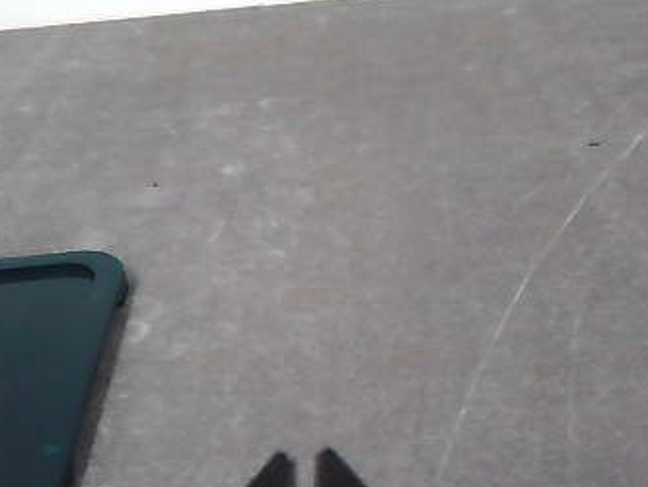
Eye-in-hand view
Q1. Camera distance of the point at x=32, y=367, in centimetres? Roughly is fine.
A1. 33

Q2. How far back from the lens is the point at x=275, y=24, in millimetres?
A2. 648

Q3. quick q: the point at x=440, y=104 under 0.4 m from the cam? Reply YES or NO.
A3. NO

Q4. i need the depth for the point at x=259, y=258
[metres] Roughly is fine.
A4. 0.38

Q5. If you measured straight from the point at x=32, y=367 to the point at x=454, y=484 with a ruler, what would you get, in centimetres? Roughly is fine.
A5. 16

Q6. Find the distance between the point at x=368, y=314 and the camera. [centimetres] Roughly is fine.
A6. 34

